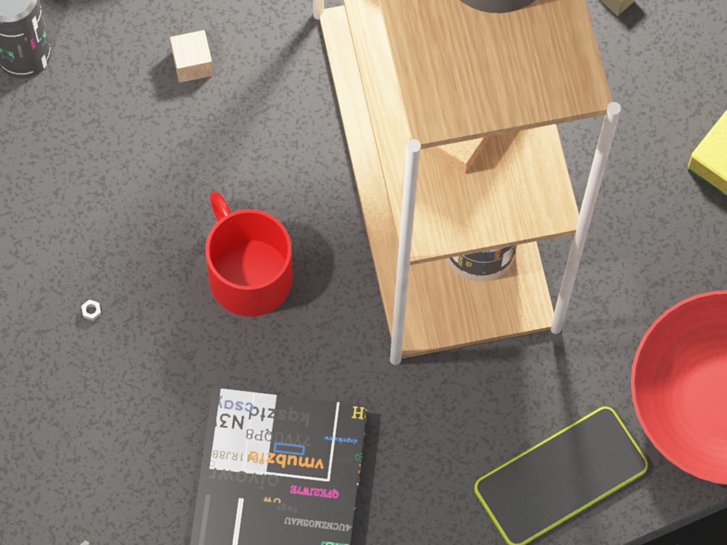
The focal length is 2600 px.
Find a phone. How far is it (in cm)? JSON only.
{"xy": [561, 477], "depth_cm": 238.0}
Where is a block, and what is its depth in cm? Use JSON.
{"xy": [192, 56], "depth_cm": 249.1}
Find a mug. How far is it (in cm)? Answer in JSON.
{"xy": [248, 260], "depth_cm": 245.2}
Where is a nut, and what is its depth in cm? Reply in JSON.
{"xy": [91, 304], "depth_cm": 243.3}
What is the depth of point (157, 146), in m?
2.495
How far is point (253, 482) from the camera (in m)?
2.358
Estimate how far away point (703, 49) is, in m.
2.538
